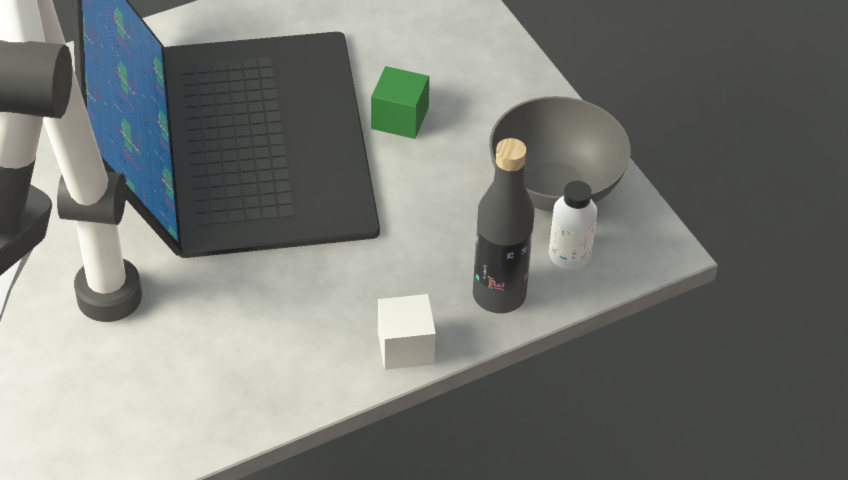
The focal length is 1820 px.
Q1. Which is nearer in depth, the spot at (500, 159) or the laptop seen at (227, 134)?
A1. the spot at (500, 159)

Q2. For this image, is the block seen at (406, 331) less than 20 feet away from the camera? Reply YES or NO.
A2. YES

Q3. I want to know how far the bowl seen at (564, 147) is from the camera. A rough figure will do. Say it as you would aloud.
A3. seven feet

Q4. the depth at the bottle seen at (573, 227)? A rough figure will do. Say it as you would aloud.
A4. seven feet

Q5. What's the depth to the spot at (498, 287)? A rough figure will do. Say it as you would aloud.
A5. six feet

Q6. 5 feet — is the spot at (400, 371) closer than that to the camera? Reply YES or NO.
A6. NO

